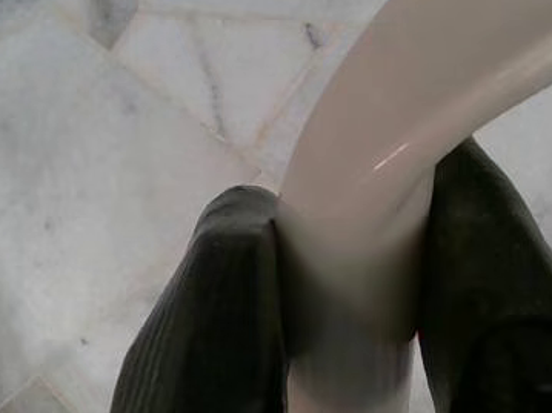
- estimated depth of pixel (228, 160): 28 in
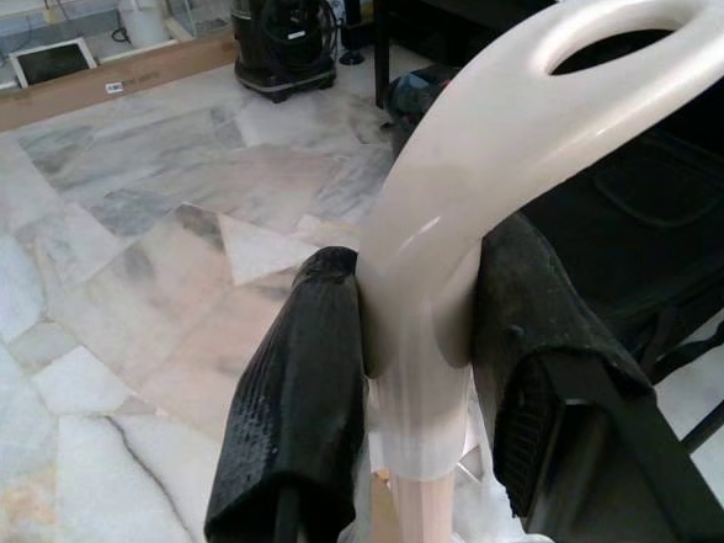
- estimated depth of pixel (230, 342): 40 in
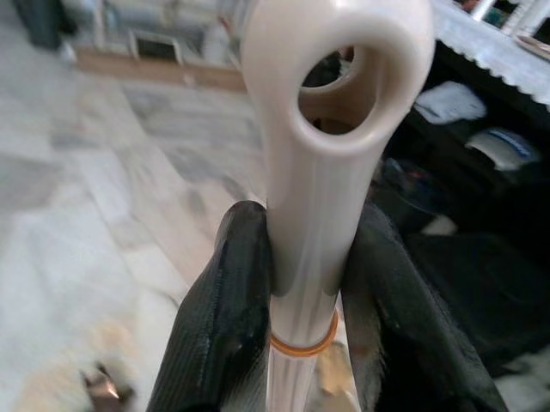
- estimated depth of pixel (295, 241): 3 in
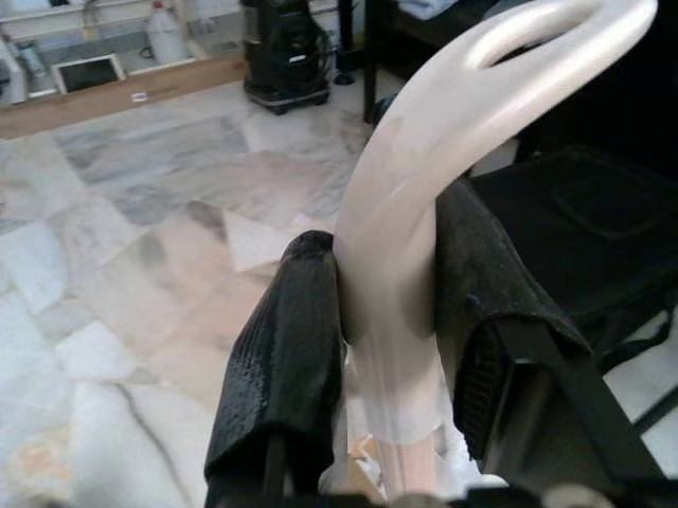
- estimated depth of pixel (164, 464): 31 in
